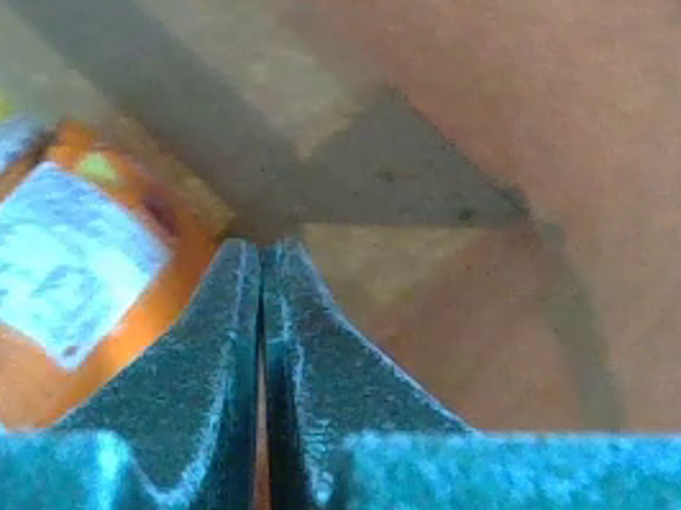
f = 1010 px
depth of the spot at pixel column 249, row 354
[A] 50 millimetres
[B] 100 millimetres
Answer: B
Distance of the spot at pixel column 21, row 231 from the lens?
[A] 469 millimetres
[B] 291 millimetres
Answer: B
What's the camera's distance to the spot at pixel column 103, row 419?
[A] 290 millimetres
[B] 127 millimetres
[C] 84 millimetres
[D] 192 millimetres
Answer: C
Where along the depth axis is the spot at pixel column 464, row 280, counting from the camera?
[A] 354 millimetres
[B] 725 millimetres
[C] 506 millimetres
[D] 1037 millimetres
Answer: A
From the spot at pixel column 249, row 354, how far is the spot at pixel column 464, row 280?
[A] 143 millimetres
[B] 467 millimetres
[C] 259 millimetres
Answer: C
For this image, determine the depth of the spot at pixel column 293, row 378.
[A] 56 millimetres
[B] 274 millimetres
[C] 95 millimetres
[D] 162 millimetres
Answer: C
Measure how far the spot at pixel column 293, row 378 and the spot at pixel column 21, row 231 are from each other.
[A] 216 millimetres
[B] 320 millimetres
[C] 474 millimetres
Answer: A
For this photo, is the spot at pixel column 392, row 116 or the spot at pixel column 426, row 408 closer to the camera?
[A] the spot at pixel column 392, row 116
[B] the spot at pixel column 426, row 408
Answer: B
